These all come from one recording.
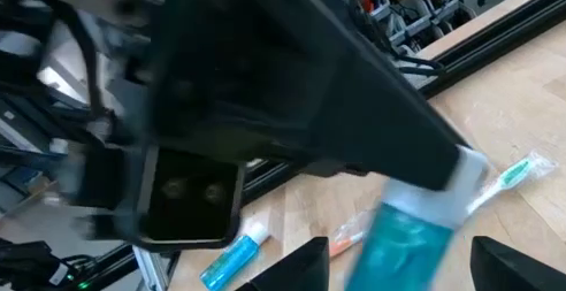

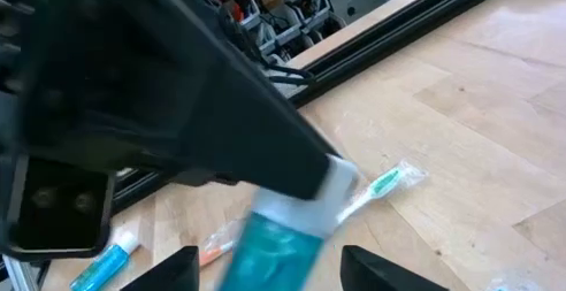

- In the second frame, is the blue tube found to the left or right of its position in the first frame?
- Left
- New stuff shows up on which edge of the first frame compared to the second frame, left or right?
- Left
